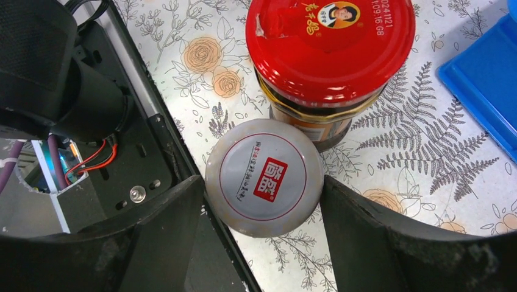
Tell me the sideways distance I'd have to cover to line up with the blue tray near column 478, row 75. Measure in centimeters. 18.2 centimeters right.
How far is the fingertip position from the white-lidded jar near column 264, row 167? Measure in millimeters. 20 millimeters.
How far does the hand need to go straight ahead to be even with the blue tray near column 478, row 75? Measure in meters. 0.105 meters.
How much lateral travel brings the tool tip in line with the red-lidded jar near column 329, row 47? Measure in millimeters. 27 millimeters right.
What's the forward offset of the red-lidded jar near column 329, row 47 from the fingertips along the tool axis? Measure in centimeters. 1.1 centimeters.
